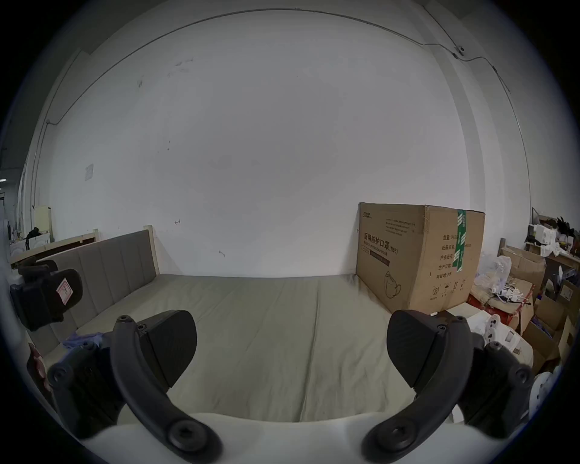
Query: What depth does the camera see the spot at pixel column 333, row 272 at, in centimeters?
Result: 115.2 cm
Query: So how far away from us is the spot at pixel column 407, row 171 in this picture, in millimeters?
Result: 1052 mm
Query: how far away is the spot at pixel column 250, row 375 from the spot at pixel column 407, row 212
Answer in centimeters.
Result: 80.8 cm
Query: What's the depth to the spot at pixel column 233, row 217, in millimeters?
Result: 1063 mm
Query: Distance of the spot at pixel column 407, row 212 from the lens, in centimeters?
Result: 59.7 cm
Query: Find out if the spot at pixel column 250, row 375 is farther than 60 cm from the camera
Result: no
